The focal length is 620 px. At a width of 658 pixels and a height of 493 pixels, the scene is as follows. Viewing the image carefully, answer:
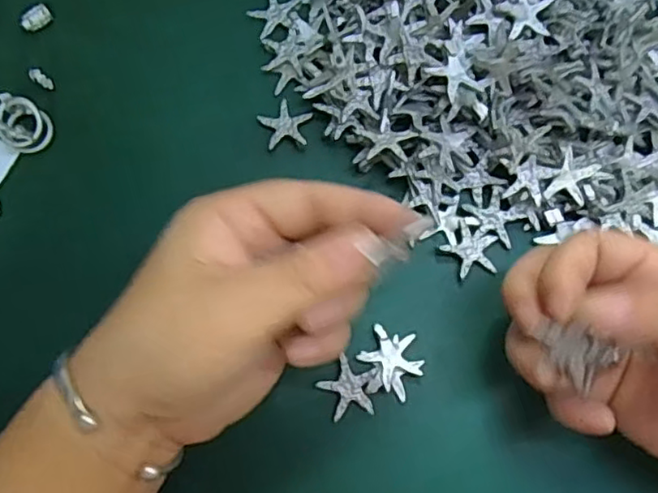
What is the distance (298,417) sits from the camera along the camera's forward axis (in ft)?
0.937

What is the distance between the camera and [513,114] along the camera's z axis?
317 mm

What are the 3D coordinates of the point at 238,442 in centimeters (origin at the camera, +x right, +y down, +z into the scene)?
(-4.1, 8.9, 28.2)

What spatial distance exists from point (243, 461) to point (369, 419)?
0.197ft

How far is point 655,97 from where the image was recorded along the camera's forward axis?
32.3 centimetres

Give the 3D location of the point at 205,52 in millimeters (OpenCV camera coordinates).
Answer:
(-66, -104, 330)

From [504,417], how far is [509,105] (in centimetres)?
15.3

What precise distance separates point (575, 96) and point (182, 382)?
0.778 feet

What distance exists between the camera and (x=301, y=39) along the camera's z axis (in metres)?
0.330

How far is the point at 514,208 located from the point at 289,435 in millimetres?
155

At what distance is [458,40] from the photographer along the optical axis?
0.307 m

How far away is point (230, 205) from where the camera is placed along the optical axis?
215mm

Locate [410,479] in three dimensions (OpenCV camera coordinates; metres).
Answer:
(0.037, 0.105, 0.283)

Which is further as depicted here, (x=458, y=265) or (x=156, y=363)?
(x=458, y=265)

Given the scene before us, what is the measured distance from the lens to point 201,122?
0.319m

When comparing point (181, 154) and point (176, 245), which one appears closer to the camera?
point (176, 245)

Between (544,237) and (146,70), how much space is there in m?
0.222

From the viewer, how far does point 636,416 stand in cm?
25.7

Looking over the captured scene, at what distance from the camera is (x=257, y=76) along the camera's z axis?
32.7 centimetres

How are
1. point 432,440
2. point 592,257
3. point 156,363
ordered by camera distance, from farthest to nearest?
point 432,440 → point 592,257 → point 156,363

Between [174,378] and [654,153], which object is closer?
[174,378]

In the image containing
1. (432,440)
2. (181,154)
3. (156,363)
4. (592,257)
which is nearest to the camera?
(156,363)
